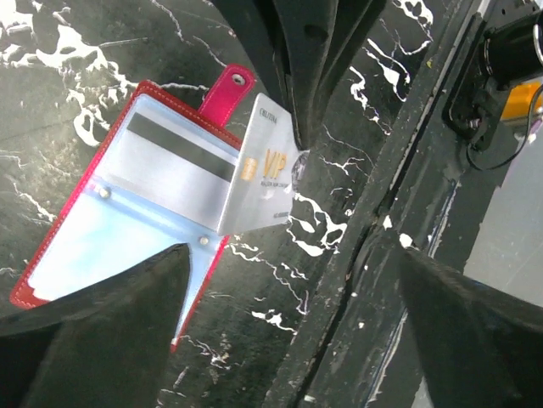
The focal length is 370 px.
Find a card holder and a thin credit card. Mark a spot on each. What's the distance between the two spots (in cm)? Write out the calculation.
Card holder: pixel (147, 201), depth ~ 24.4 cm
Thin credit card: pixel (271, 161), depth ~ 15.4 cm
Gap in the image plane ~ 9.1 cm
Depth gap = 24.4 - 15.4 = 9.0 cm
Distance = sqrt(gap in the image plane**2 + depth gap**2) = sqrt(9.1**2 + 9.0**2) = 12.8 cm
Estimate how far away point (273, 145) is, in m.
0.153
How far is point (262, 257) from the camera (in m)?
0.289
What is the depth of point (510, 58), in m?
0.364
